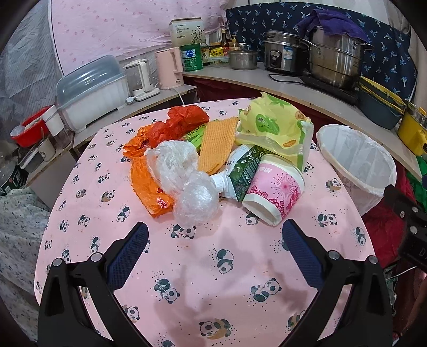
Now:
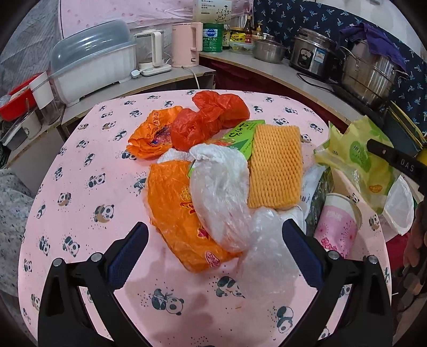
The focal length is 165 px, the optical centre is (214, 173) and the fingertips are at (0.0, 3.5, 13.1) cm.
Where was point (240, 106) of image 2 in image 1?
[197, 113]
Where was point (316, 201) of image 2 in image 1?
[243, 164]
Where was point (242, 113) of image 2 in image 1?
[201, 117]
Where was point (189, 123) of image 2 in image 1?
[159, 130]
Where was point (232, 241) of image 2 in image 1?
[176, 192]
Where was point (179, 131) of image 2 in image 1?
[153, 137]
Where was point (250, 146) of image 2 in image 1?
[200, 138]
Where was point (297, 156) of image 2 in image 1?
[230, 136]
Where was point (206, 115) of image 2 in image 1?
[168, 123]
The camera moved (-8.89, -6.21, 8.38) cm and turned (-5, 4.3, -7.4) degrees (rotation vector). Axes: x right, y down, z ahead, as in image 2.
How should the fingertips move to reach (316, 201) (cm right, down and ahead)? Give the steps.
Same point in image 1: (243, 164)
Lens distortion: too large to triangulate
Depth ~ 16.3 cm
Right of the camera ~ 11.9 cm
Down from the camera ~ 3.3 cm
From the fingertips = (right, down, depth) - fingertips = (11.9, 3.3, 16.3) - (0.0, 3.5, 13.1) = (11.9, -0.2, 3.2) cm
Between the fingers? no
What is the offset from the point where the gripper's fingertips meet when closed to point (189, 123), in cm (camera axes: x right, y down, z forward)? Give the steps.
Same point in image 1: (159, 130)
Lens distortion: too large to triangulate
Depth ~ 22.1 cm
Right of the camera ~ -3.5 cm
Down from the camera ~ -7.0 cm
From the fingertips = (right, down, depth) - fingertips = (-3.5, -7.0, 22.1) - (0.0, 3.5, 13.1) = (-3.5, -10.5, 9.0) cm
Between the fingers? no
